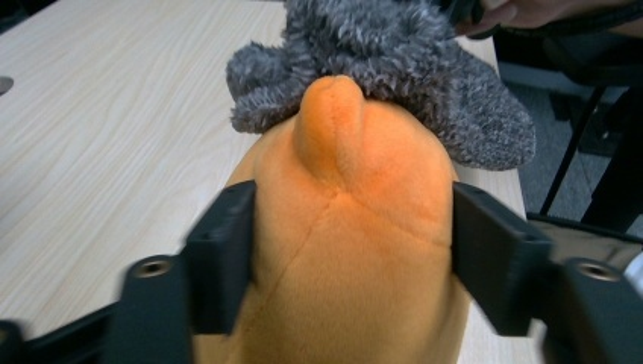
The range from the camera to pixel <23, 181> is 26.0 cm.
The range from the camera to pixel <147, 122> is 30.1 cm.
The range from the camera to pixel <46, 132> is 29.7 cm.
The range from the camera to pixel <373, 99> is 10.5 cm.
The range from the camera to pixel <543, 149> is 115.0 cm.
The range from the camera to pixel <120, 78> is 34.7 cm.
